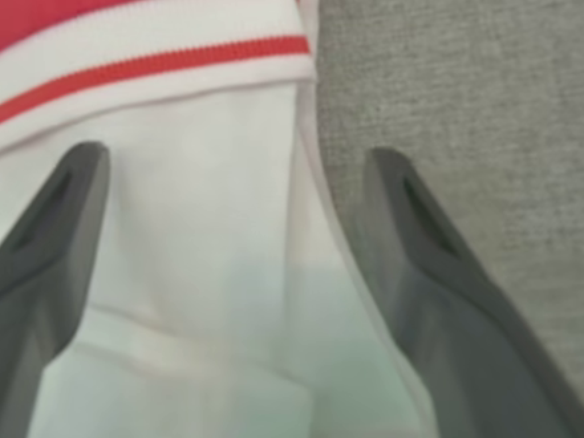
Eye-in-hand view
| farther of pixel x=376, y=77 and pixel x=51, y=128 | pixel x=376, y=77 |
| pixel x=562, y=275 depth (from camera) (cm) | 13 |
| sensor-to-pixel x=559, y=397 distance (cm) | 7 |
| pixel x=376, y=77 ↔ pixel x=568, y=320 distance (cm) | 6 |
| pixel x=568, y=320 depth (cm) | 13 |
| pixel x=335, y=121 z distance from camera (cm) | 14 |
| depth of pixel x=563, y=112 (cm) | 13 |
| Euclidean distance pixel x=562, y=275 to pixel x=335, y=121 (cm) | 5 |
